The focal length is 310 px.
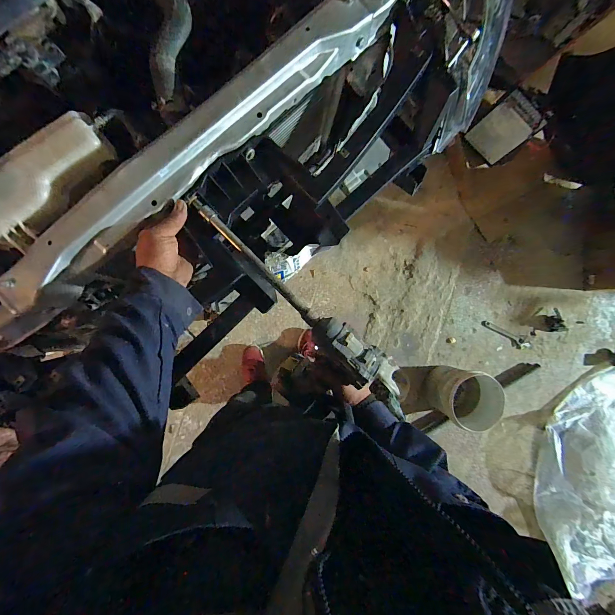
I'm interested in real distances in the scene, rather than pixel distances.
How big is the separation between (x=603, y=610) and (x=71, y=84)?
2982 millimetres

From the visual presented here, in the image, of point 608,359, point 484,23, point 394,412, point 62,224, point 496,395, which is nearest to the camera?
point 62,224

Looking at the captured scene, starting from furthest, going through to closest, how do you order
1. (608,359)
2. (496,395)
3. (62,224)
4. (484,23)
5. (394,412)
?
(608,359) > (496,395) > (394,412) > (484,23) > (62,224)

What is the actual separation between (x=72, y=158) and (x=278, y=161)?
303 mm

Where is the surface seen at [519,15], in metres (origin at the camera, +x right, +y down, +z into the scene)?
(1.175, -1.613, 1.712)

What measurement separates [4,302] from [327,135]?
76.8cm

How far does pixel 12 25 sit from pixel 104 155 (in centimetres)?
21.8

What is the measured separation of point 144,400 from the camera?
334 mm

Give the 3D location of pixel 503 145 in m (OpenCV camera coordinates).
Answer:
(0.972, -0.801, 1.536)

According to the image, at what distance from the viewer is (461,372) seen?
1.446 meters

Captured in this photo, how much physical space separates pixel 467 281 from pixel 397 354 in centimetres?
52.7

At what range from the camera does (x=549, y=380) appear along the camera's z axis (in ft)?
5.368

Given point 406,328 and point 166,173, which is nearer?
point 166,173

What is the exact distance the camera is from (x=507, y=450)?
1583mm

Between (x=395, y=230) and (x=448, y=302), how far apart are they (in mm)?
458

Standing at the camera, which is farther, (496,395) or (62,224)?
(496,395)

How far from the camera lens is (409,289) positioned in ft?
5.040

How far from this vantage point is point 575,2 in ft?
5.846

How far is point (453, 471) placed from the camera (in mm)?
1602

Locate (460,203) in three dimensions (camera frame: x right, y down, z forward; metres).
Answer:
(0.751, -0.514, 1.524)

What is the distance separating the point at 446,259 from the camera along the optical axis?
156.2 cm

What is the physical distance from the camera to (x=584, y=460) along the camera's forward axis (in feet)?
5.344

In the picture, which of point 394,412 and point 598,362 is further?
point 598,362
